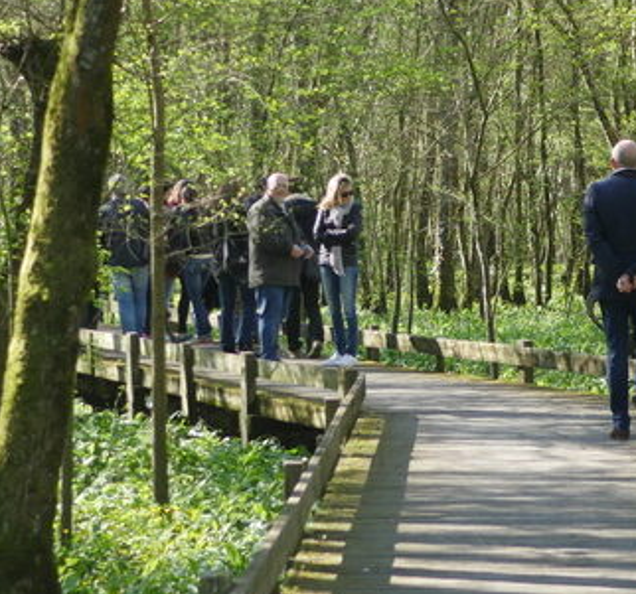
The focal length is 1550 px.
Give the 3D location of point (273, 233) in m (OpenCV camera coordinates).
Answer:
(-0.46, -0.65, 15.92)

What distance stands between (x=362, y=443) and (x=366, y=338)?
32.4 feet

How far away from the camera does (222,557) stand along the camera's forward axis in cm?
1093

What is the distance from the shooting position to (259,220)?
15915 millimetres

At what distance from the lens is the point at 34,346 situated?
25.4 feet

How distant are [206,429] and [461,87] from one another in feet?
47.6

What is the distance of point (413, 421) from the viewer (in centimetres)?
1525

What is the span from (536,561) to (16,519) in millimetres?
3142

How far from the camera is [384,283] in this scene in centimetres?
3568

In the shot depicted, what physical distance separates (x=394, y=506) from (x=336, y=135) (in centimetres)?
2067

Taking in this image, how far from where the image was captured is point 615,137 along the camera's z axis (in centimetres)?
2637

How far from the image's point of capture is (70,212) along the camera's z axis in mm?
7694

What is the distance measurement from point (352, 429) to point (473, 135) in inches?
668

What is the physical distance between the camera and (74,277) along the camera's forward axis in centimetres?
773

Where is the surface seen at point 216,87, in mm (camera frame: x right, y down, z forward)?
(-1199, -2454, 18159)

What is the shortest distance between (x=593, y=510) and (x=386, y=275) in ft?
88.4

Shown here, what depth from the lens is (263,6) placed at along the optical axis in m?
21.6

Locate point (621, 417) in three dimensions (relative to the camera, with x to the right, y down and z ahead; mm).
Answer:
(2512, 1008, 13112)
